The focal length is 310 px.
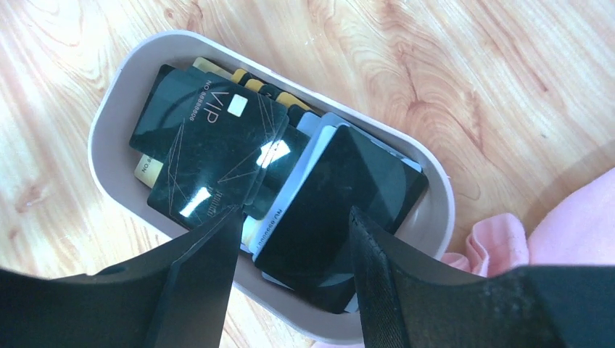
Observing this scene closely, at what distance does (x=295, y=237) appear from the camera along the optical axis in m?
0.16

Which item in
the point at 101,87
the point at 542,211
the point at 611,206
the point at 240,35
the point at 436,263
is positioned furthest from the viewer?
the point at 101,87

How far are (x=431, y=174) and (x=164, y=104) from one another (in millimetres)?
151

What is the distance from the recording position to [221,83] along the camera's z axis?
0.18 metres

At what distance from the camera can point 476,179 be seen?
0.17 metres

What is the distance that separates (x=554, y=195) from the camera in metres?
0.16

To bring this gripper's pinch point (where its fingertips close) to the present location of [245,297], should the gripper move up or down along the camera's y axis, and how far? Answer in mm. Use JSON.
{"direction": "down", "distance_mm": 58}

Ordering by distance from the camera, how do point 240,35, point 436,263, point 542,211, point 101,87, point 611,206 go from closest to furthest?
1. point 436,263
2. point 611,206
3. point 542,211
4. point 240,35
5. point 101,87

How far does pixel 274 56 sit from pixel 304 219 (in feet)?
0.35

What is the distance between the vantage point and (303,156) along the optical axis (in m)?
0.16

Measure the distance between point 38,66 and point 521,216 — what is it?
1.132 feet

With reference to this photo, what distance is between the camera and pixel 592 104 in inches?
6.25

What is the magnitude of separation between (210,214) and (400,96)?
12.7 centimetres

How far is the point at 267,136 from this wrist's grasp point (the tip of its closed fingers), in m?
0.05

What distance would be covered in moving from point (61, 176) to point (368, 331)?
24.3cm

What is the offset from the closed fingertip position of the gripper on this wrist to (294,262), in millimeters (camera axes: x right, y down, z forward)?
(1, 27, 11)

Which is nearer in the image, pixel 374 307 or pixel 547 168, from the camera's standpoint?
pixel 374 307

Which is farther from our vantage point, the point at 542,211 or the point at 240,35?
the point at 240,35

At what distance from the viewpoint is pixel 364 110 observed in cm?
18.4

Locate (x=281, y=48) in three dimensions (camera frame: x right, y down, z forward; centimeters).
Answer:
(-1.5, -7.8, 19.7)

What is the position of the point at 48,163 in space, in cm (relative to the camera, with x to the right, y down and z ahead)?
(-19.2, -0.7, 23.2)

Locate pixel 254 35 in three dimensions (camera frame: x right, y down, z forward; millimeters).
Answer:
(-33, -88, 201)

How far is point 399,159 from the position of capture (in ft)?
0.51

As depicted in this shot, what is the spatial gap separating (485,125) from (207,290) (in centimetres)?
16.0

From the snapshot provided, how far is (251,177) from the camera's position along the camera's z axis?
171 mm

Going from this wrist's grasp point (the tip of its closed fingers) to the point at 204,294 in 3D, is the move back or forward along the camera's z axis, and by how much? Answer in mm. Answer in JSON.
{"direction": "back", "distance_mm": 53}

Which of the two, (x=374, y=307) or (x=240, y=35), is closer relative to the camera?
(x=374, y=307)
